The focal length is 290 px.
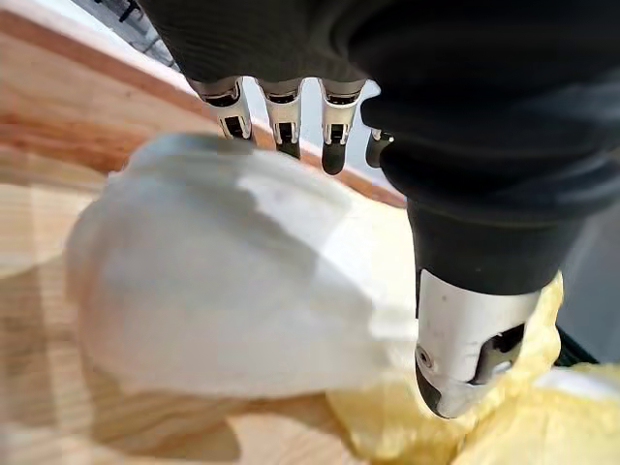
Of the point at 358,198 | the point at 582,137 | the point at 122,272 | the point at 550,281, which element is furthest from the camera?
the point at 358,198

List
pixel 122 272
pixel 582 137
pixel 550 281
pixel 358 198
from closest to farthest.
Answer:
pixel 582 137, pixel 550 281, pixel 122 272, pixel 358 198

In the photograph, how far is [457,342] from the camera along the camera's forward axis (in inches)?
2.98

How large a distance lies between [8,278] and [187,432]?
0.092 meters

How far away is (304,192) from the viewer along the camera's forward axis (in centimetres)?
14.4

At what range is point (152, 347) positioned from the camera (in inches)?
4.13

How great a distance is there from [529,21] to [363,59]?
3.1 centimetres

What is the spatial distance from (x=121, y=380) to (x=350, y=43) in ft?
0.381

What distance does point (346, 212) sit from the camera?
0.155 m

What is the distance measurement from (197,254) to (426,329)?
8.8 cm

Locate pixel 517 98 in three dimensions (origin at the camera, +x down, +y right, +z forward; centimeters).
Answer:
(-2.4, 3.4, 5.0)

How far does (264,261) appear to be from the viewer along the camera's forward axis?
0.126 meters

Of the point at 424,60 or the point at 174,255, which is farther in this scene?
the point at 174,255

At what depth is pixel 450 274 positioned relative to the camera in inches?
2.81

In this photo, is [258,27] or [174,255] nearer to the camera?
[258,27]

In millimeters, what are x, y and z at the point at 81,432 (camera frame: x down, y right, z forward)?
(68, -84, 102)

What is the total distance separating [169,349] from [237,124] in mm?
101

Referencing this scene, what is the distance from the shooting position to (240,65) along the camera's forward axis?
0.098 meters

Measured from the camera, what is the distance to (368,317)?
0.141 meters

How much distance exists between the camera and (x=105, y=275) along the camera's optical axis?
107 mm

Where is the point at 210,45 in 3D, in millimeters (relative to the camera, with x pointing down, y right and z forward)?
(-59, -32, 88)

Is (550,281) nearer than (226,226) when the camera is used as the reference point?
Yes

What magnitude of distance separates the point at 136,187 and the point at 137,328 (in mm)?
56
